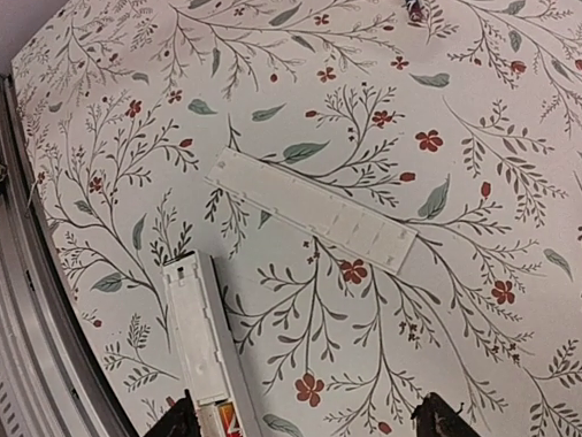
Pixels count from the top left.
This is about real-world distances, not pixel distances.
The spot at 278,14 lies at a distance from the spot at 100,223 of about 23.6 cm.
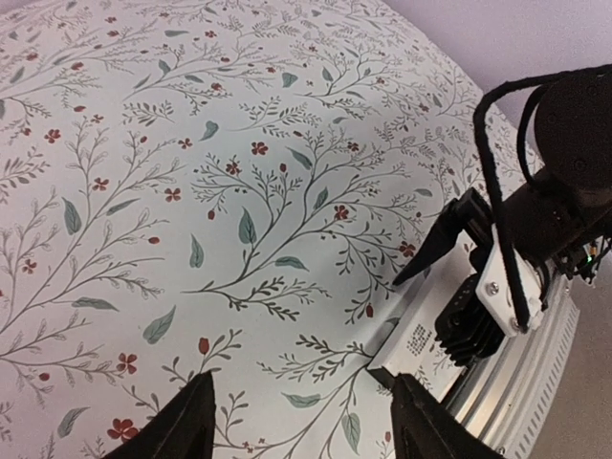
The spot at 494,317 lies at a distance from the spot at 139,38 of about 44.0 cm.
